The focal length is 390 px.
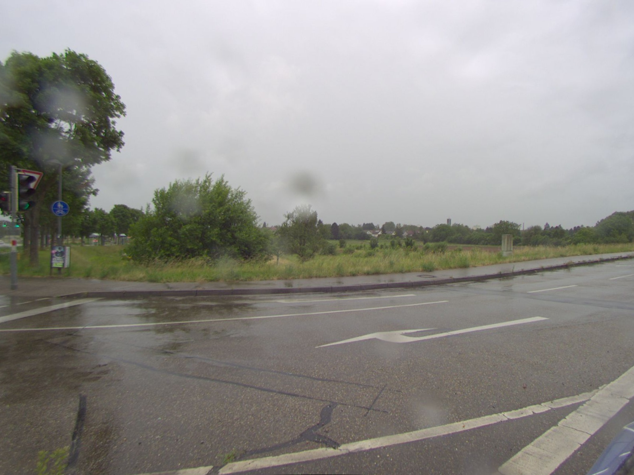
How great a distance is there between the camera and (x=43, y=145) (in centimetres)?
1703

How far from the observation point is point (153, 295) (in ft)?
36.5

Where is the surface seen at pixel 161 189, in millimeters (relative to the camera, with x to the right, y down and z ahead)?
(-8804, -2610, 22258)

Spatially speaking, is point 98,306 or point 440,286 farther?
point 440,286

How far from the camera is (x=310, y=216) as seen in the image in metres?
48.1

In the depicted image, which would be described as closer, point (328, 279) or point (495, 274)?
point (328, 279)

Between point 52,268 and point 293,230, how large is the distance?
3164 centimetres

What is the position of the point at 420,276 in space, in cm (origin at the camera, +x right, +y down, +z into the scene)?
(370, 136, 1407)

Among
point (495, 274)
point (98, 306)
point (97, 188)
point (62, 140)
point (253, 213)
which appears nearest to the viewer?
point (98, 306)

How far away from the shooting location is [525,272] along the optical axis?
54.5 ft

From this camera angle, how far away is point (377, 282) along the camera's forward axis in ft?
50.2

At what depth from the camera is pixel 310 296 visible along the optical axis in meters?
10.6

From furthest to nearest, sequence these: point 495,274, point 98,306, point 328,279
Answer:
point 495,274 → point 328,279 → point 98,306

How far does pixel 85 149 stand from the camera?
17.6 m

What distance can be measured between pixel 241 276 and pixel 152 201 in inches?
442

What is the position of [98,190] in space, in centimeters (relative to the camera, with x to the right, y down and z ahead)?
(-1188, -247, 2141)

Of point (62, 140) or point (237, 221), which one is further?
point (237, 221)

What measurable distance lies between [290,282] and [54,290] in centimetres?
715

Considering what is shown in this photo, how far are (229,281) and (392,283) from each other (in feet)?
18.3

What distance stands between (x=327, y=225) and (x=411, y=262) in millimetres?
32088

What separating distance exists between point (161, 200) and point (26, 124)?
7304mm

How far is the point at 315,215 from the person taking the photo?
47.4 meters

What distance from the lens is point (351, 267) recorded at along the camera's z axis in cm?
1575
